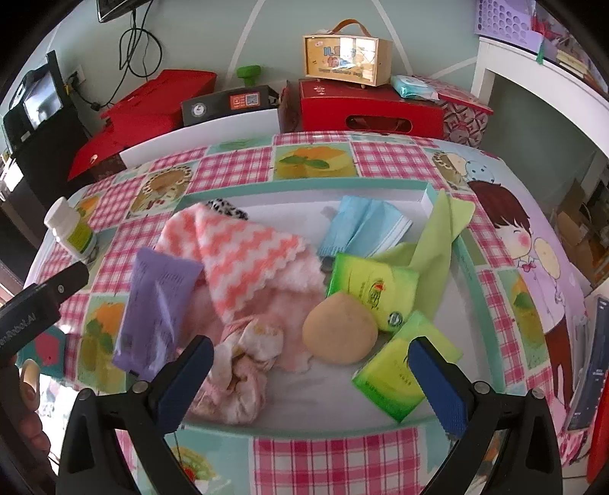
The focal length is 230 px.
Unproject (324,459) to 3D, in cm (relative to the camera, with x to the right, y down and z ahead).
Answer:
(1.1, 13.6, 12.5)

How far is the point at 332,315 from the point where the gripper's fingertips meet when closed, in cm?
2.4

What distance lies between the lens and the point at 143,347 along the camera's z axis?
0.138 meters

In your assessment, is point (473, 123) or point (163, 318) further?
point (473, 123)

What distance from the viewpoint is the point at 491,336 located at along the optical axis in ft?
0.455

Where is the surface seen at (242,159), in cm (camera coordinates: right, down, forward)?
(-10.2, -16.8, 32.3)

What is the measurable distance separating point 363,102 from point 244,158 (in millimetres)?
283

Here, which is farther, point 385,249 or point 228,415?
point 385,249

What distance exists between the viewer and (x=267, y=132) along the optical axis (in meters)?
0.401

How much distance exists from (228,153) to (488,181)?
1.403 ft

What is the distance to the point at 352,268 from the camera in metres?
0.161

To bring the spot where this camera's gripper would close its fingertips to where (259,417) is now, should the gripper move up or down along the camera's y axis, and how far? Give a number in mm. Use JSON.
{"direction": "down", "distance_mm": 73}

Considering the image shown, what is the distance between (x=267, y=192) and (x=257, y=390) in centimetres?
19.8

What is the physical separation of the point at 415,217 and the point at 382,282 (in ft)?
0.410

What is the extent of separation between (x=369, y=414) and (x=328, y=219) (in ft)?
0.613

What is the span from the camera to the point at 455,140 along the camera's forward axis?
48.8 cm

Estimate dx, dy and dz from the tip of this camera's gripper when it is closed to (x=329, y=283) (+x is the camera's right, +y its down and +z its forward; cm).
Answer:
(1.4, -2.6, 3.5)

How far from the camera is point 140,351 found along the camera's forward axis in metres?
0.136

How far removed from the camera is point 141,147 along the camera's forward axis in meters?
0.384

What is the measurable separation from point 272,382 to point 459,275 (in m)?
0.188

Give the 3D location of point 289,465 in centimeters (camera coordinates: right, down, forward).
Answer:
(-1.3, 14.1, 12.4)

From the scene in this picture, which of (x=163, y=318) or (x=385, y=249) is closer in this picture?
(x=163, y=318)

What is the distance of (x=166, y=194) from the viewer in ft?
0.978

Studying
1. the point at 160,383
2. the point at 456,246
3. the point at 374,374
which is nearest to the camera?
the point at 160,383

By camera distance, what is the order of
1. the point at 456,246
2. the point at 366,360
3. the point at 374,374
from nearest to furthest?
the point at 374,374, the point at 366,360, the point at 456,246

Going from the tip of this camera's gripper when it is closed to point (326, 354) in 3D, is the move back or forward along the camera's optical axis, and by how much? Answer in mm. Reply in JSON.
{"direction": "forward", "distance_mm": 23}

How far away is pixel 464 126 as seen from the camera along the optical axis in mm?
444
